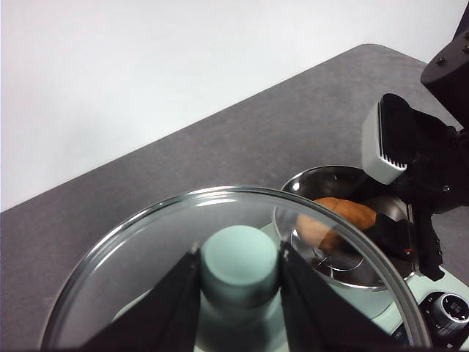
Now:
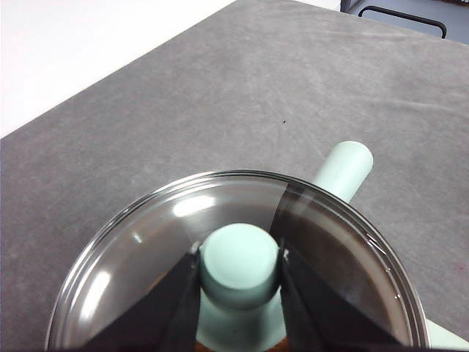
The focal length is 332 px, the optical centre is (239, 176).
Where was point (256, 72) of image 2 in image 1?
[361, 106]
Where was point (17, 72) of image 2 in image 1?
[211, 86]
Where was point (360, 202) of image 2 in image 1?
hidden
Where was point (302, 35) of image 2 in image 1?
[403, 83]
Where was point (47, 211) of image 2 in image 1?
[220, 171]
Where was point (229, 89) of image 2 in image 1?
[339, 116]
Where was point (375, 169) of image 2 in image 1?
hidden
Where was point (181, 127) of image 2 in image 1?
[302, 137]
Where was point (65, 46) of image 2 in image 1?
[239, 73]
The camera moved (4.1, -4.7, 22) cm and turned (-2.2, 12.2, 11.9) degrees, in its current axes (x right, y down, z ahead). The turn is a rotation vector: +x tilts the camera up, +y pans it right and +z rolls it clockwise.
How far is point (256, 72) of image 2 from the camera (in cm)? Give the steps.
In image 1: (361, 106)
Lens distortion: small
With the camera's turn undone = (361, 106) rotated by (2.2, -12.2, -11.9) degrees = (269, 81)
Parallax in x = 269 - 256 = 13 px
Pixels from centre = 269 - 239 = 30 px
Depth = (focal length · move right - pixels from centre · move ahead) / parallax = (332 · 4.1 - 30 · 22) / 13 = (1361.2 - 660) / 13 = 701.2 / 13 = 53.9 cm
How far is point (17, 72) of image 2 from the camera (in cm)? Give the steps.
In image 1: (211, 86)
Lens distortion: small
With the camera's turn undone = (211, 86) rotated by (2.2, -12.2, -11.9) degrees = (116, 83)
Parallax in x = 116 - 17 = 99 px
Pixels from centre = 116 - 239 = -123 px
Depth = (focal length · move right - pixels from centre · move ahead) / parallax = (332 · 4.1 - (-123) · 22) / 99 = (1361.2 - (-2706)) / 99 = 4067.2 / 99 = 41.1 cm
